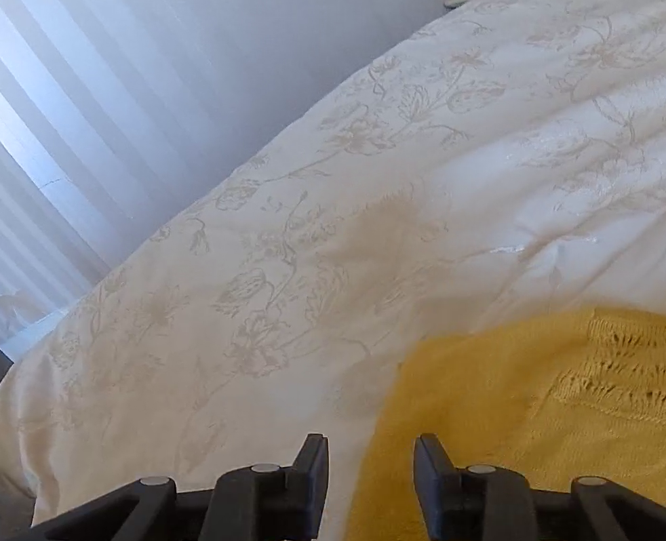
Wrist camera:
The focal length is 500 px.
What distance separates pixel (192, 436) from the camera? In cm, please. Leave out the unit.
35.3
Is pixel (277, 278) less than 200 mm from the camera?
no
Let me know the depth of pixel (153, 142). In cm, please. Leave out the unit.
123.1
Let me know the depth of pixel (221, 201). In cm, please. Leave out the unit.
59.9
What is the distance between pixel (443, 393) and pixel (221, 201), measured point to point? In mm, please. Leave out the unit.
431
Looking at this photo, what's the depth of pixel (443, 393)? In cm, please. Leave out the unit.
23.9
